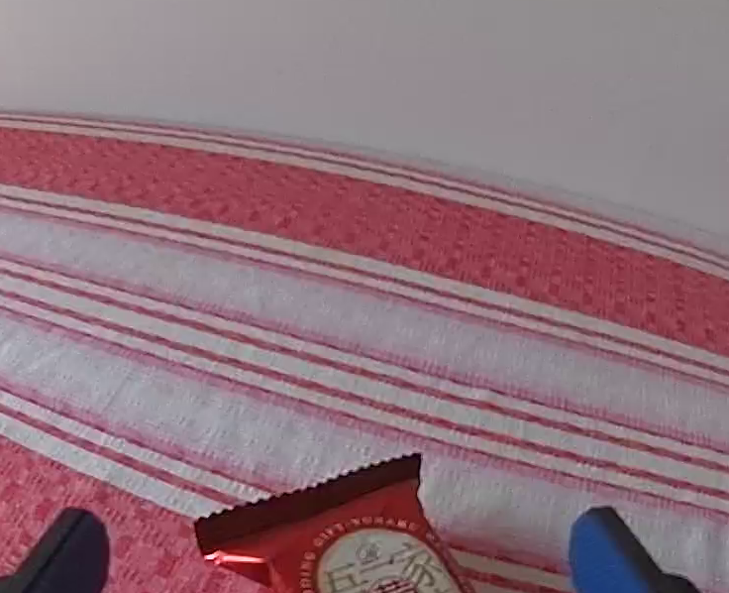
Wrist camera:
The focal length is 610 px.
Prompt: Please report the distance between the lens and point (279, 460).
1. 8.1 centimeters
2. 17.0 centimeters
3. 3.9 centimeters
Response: 2.

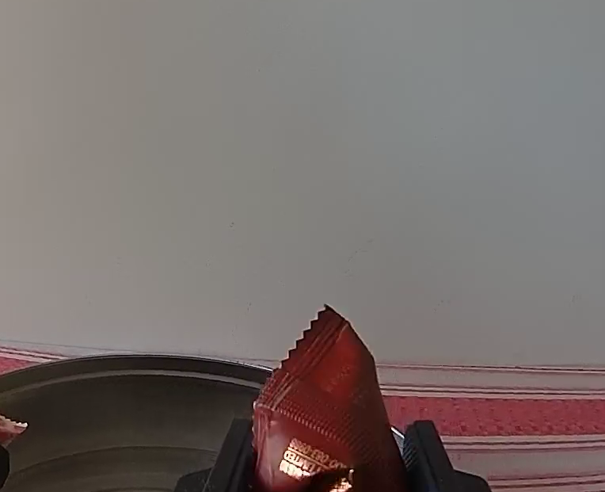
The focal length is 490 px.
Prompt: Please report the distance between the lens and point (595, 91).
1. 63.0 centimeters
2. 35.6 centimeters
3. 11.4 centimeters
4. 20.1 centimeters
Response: 2.

